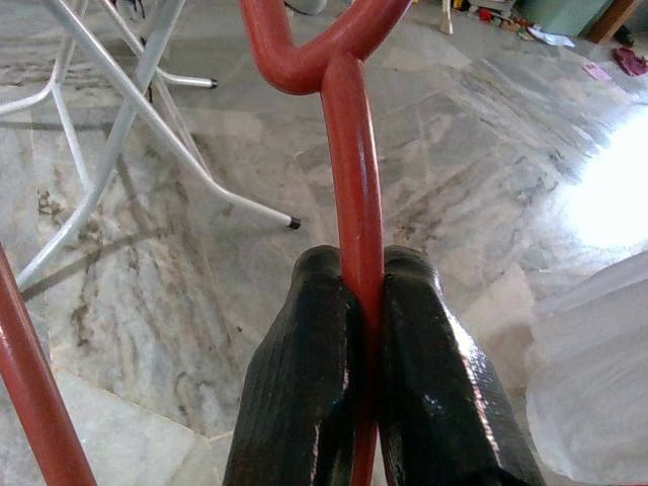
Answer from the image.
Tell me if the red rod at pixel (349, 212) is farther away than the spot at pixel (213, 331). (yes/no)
no

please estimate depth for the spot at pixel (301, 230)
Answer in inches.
About 40.1 inches from the camera.

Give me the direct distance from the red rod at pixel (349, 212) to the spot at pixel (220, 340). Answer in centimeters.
About 80.9 centimeters.

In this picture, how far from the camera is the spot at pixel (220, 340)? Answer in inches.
Approximately 32.6 inches.

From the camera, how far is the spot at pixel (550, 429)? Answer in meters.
0.834 meters.

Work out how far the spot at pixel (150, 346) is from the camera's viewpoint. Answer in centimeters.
The depth is 79.1 centimeters.

